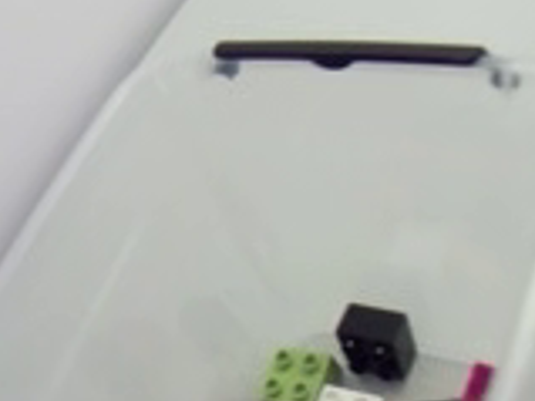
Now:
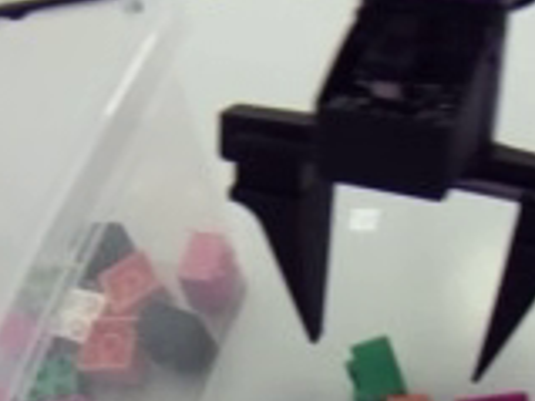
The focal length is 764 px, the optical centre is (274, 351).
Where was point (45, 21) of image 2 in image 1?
[368, 75]
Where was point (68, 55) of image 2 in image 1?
[391, 123]
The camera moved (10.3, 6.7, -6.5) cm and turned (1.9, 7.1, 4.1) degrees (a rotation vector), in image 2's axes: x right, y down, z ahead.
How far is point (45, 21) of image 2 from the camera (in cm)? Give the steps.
In image 1: (368, 75)
Lens distortion: too large to triangulate
Depth by eye ≈ 32.7 cm
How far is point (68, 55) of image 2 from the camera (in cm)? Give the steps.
In image 1: (391, 123)
Lens distortion: too large to triangulate
Depth by eye ≈ 34.2 cm
